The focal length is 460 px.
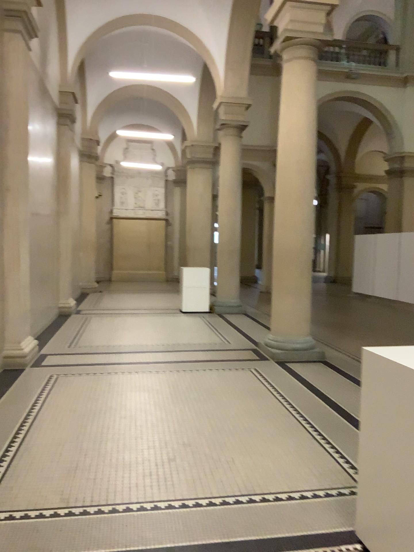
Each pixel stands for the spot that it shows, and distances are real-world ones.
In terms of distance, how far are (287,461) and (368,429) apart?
1125mm

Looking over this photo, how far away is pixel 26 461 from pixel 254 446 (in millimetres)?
1605

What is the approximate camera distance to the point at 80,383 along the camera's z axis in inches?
189

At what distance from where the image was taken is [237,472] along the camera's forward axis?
3023 mm

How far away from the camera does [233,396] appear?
14.8 feet

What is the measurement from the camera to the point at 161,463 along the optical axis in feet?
10.2

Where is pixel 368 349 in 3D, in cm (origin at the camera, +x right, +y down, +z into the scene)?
(80, 37, 229)

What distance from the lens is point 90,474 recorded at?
2963 mm

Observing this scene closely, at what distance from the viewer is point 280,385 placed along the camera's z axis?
191 inches

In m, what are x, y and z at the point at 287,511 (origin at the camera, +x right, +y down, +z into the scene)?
(0.44, 1.33, 2.60)

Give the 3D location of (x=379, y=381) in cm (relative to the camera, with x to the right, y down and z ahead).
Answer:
(79, 49, 212)

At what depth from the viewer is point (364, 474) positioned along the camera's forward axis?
225 centimetres

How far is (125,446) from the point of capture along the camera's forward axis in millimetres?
3379

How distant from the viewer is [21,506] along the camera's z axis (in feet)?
8.52
